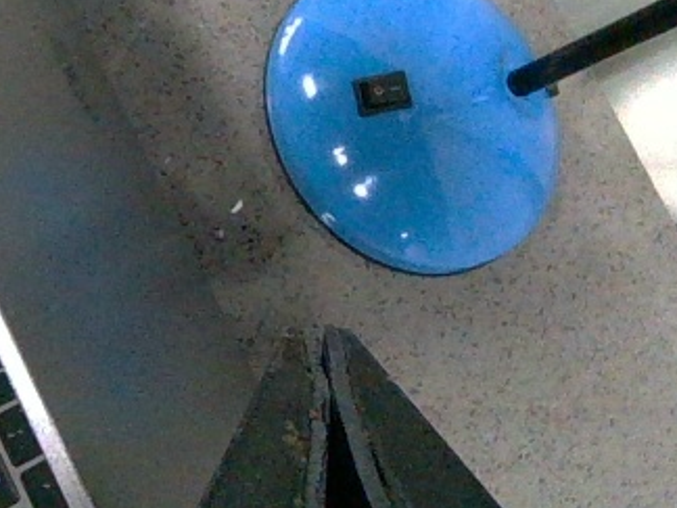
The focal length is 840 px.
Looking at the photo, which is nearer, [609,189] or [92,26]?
[92,26]

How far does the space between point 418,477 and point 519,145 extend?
0.300 metres

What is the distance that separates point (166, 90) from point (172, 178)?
0.116ft

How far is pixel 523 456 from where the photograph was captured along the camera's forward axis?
35.6 cm

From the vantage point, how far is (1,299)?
0.101 meters

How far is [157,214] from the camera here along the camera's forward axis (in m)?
0.269

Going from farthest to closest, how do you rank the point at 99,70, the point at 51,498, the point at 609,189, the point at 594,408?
the point at 609,189 → the point at 594,408 → the point at 99,70 → the point at 51,498

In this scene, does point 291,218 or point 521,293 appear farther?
point 521,293

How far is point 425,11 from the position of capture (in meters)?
0.353

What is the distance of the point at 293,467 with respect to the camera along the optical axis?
7.6cm

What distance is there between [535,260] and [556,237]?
0.018 m

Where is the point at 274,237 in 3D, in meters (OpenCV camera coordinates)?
(-0.025, -0.007, 0.321)

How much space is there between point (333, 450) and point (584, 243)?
1.077 feet

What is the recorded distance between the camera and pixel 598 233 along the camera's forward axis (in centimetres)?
40.4

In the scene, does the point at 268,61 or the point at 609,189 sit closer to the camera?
the point at 268,61

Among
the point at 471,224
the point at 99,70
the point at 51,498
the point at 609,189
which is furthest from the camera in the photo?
the point at 609,189

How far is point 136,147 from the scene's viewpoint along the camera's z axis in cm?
28.8

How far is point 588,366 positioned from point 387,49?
16.3 cm

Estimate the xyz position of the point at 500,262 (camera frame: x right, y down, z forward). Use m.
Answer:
(0.068, 0.003, 0.372)

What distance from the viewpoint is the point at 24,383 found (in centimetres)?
10.0

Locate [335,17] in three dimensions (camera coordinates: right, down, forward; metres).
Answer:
(-0.001, -0.097, 0.337)

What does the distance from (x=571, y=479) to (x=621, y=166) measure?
152 mm

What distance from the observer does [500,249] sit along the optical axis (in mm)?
358
